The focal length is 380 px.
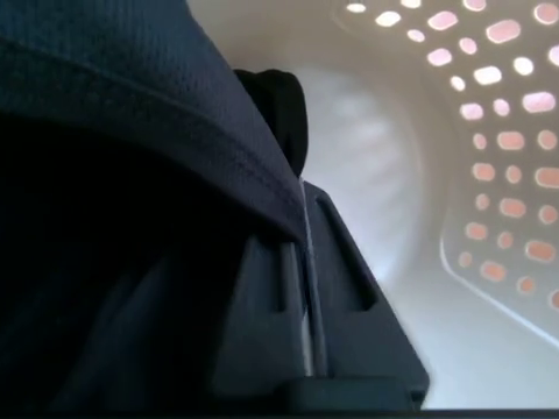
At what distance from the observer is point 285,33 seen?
354 millimetres

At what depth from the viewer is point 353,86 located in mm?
379

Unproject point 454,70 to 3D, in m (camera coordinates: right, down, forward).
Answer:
(0.159, -0.126, 0.349)

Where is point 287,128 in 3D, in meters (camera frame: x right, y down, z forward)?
(0.007, -0.078, 0.368)

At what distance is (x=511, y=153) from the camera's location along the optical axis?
0.340 m

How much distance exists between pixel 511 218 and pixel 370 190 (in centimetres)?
13.0

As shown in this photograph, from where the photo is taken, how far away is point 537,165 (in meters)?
0.321

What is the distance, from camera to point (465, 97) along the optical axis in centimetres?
35.8

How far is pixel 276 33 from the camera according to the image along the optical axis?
1.156 feet

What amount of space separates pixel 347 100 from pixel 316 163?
70 millimetres

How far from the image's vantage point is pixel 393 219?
415mm

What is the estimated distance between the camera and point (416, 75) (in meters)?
0.371

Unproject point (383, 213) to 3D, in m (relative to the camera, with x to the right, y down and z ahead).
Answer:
(0.112, 0.004, 0.413)

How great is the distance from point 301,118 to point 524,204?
211mm

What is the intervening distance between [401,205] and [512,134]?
12.1 centimetres

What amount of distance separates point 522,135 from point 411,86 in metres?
0.107

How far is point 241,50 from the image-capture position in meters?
0.358

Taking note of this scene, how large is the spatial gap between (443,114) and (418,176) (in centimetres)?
6.5
